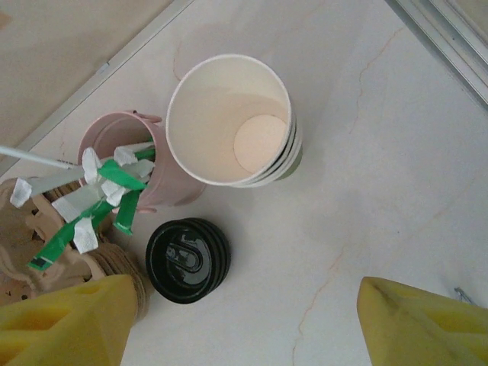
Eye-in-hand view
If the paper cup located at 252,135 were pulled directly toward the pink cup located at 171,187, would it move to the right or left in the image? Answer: left
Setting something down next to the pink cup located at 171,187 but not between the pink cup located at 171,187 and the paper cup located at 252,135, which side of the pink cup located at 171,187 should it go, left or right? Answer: left
